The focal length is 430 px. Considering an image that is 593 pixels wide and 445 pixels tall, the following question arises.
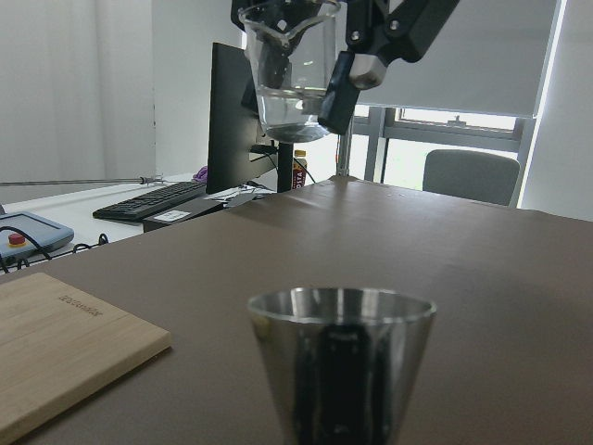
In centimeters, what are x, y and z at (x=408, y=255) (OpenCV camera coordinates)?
(19.8, 5.4, 77.0)

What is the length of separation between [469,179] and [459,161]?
0.332 feet

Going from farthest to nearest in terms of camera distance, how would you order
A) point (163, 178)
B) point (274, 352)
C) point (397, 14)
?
point (163, 178)
point (397, 14)
point (274, 352)

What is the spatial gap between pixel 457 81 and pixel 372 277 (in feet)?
6.19

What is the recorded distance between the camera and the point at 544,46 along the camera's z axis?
202.0 centimetres

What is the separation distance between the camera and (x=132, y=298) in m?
0.55

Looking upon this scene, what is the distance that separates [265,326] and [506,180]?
2.20 m

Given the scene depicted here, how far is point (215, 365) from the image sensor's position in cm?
43.1

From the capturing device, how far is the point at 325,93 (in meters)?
0.23

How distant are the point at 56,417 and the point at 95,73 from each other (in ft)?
7.86

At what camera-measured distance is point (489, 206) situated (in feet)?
3.84

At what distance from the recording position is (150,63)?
2217 millimetres

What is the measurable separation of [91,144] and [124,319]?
90.95 inches

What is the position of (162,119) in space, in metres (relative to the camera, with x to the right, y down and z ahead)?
(-0.731, -0.575, 2.344)

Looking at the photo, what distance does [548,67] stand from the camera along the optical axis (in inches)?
80.38

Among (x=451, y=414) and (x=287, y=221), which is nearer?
(x=451, y=414)

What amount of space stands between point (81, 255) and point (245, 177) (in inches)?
20.30

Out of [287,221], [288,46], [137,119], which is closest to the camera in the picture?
[288,46]

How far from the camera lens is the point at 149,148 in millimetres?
2360

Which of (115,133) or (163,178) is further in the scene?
(115,133)

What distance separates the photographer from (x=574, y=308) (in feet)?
2.00

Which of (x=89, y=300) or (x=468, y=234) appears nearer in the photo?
(x=89, y=300)

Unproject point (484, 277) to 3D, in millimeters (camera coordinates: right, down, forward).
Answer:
(302, 85, 695)
